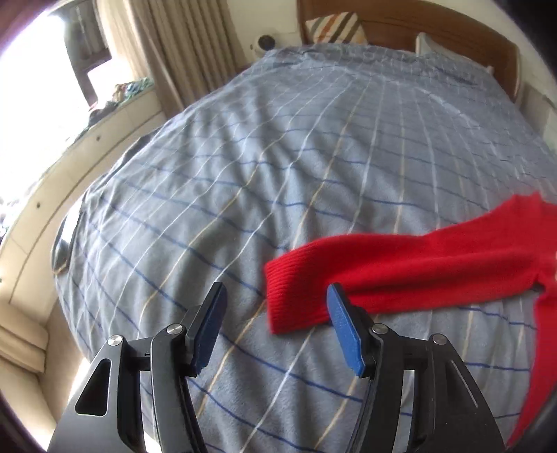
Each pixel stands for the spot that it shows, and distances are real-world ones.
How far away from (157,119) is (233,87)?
1.160m

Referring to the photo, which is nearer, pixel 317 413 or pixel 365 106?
pixel 317 413

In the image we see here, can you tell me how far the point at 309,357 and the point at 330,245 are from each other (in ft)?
0.292

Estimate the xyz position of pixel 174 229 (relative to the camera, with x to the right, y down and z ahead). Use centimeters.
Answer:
(-11.2, -0.3, 22.0)

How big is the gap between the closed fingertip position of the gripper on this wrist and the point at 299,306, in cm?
3.8

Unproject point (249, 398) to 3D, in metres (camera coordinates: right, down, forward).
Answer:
(-0.018, 0.117, 0.116)

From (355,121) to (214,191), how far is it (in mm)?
255

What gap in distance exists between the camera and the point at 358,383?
0.378 ft

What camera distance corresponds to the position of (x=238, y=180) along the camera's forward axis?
264mm

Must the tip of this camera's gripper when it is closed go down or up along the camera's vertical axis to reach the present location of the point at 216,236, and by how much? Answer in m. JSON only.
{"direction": "up", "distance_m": 0.029}

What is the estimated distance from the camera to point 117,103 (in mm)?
1012

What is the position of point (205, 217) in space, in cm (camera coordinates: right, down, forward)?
(-7.7, -1.5, 22.6)

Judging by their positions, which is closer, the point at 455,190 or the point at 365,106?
the point at 455,190

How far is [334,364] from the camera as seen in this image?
0.129 meters

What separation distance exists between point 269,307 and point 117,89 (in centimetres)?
188.5

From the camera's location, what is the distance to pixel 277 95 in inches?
17.16

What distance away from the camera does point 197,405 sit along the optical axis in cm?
11.7

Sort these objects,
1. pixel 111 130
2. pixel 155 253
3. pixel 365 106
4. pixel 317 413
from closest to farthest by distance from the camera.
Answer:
pixel 317 413 < pixel 155 253 < pixel 365 106 < pixel 111 130

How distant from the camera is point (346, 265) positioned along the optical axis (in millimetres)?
166

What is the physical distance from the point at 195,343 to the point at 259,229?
6.12 inches

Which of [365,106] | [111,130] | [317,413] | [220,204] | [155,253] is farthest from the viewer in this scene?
[111,130]

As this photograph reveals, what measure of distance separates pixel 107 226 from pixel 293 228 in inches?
10.99

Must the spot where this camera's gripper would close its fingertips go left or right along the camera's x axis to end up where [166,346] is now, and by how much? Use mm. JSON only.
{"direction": "left", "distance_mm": 38}

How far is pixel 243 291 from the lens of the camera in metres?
0.178

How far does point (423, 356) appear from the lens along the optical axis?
0.185 ft

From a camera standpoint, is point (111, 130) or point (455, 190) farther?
point (111, 130)

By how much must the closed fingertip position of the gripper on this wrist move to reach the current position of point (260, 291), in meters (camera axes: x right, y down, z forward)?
(-0.012, 0.016, 0.046)
